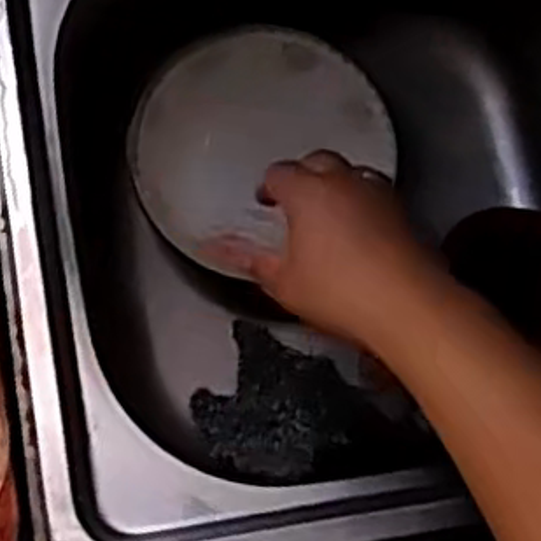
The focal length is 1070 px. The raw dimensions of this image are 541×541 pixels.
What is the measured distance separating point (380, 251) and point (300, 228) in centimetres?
4.2

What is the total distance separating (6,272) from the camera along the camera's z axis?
514 mm

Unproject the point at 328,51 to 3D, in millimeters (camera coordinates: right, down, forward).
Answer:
(37, -142, 690)

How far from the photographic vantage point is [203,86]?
0.683m

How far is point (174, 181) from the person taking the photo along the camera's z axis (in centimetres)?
68.6

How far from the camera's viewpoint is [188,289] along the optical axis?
69.6 cm

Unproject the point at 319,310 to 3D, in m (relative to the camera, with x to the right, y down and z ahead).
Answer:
(0.021, 0.017, 0.470)

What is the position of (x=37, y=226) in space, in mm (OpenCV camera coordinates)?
(-116, -22, 526)

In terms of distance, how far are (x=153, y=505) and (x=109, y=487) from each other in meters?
0.023

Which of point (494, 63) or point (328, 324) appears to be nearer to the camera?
point (328, 324)

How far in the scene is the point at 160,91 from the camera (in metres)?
0.673

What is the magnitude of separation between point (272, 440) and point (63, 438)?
0.496 ft

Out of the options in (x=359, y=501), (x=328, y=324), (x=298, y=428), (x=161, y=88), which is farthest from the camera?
(x=161, y=88)

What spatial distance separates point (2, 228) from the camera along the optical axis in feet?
1.699

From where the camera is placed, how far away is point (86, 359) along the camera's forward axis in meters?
0.524

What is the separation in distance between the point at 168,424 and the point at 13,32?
25.2cm

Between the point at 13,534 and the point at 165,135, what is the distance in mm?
288

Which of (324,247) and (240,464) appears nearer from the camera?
(324,247)

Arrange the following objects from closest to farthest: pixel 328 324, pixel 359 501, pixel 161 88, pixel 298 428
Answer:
pixel 328 324, pixel 359 501, pixel 298 428, pixel 161 88

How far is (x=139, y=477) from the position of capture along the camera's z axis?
1.709 ft

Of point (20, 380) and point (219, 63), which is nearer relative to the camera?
point (20, 380)

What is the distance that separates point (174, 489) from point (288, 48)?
1.006 ft

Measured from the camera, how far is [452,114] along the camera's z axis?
2.419ft
